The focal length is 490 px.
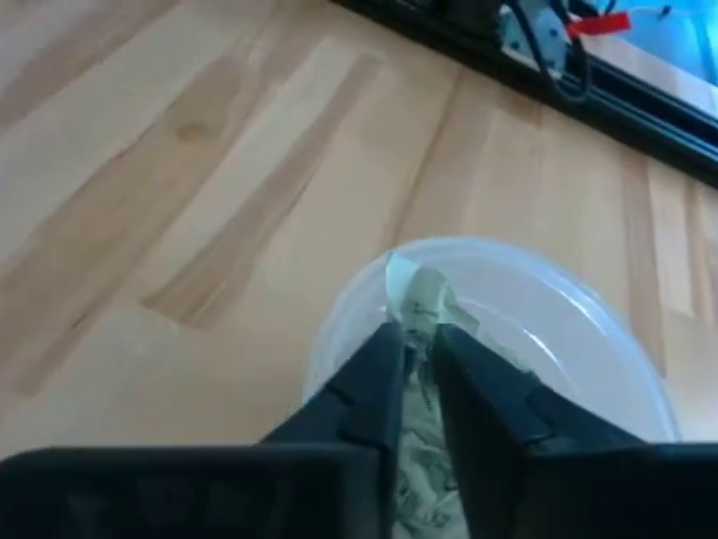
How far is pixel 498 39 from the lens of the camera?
1.163ft

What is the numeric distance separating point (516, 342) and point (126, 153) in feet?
0.65

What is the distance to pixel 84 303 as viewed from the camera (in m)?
0.19

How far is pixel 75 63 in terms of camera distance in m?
0.26

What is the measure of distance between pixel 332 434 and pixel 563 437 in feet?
0.09

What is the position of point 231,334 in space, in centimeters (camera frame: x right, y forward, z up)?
(-5.2, 20.3, -2.7)

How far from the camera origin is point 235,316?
0.21 m

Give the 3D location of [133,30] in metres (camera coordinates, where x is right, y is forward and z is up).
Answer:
(-0.131, 0.287, 0.139)

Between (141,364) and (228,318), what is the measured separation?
0.121ft

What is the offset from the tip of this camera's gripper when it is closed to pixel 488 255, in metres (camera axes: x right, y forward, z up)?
(0.025, 0.042, 0.023)

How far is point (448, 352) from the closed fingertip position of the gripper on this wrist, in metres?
0.02

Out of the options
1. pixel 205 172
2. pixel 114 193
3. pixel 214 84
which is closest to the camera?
pixel 114 193

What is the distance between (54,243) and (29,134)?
0.06 meters

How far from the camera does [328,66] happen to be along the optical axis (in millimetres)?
320

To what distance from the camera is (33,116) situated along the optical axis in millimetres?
235

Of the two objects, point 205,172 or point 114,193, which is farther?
point 205,172

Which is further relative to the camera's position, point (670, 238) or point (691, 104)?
point (691, 104)

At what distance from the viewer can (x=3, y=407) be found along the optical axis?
16.8cm

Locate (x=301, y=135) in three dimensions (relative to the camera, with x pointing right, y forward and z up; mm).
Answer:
(-32, 278, 76)

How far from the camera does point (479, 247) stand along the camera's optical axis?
0.493ft

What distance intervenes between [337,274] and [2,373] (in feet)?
0.43

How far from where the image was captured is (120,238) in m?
0.21

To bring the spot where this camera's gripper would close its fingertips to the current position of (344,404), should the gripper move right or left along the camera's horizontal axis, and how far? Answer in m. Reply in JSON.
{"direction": "left", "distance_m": 0.018}

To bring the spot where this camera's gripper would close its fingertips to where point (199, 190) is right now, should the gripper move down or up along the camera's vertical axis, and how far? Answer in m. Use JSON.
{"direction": "up", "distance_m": 0.056}

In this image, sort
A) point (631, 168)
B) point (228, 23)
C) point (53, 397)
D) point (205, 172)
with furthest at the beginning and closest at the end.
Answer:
point (631, 168)
point (228, 23)
point (205, 172)
point (53, 397)

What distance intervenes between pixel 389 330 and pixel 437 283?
2.2 centimetres

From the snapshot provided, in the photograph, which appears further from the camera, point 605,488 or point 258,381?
point 258,381
